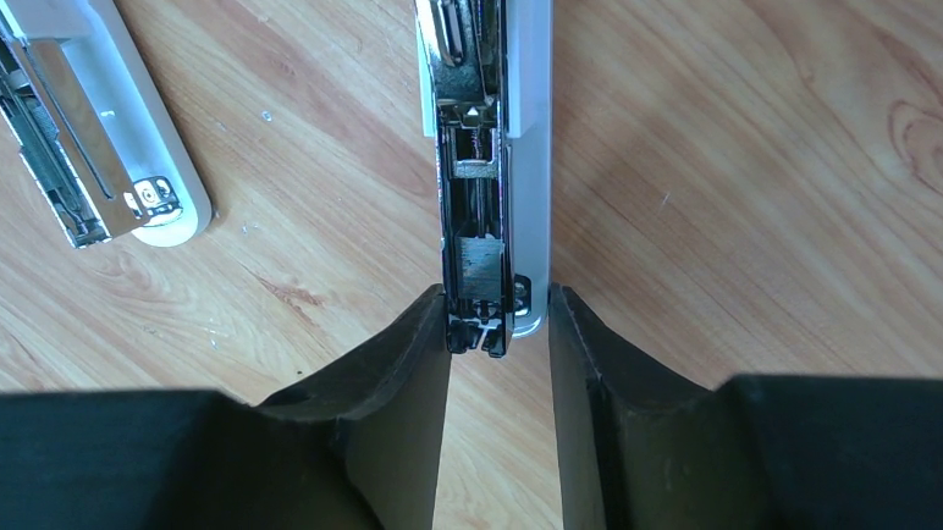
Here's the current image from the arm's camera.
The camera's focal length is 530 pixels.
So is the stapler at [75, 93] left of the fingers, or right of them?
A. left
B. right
A
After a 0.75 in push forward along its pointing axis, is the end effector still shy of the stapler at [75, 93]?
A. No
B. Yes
B
